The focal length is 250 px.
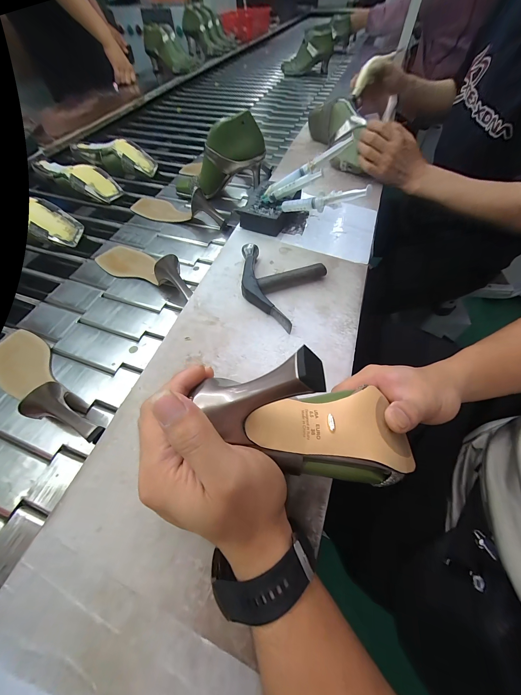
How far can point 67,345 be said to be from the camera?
0.408 m

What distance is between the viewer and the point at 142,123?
100.6 cm

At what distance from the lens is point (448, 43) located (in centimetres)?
132.4

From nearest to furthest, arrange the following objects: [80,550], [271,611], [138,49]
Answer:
[271,611] < [80,550] < [138,49]

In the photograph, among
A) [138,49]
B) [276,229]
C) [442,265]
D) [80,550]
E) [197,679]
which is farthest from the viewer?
[138,49]

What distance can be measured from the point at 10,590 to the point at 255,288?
384mm

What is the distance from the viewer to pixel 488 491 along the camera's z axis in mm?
267

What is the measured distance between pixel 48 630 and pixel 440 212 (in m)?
0.968

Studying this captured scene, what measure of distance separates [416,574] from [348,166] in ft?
2.387

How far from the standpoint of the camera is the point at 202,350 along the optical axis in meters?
0.334

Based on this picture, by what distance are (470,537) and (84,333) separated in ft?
1.907

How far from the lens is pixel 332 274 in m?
0.408

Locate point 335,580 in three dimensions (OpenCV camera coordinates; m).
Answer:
(0.106, 0.330, 0.355)

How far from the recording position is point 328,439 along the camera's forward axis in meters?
0.188

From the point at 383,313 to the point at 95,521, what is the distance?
0.843 meters

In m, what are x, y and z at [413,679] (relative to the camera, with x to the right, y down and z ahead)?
(0.171, 0.371, 0.280)

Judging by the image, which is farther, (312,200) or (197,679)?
(312,200)

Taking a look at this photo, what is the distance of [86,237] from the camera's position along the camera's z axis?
1.861 feet

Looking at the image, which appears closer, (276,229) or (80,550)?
(80,550)

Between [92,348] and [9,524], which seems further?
[92,348]

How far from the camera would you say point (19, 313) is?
0.706 metres

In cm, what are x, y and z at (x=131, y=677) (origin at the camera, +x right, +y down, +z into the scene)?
(-9.4, 24.0, 18.2)

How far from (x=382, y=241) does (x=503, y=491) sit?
692 millimetres
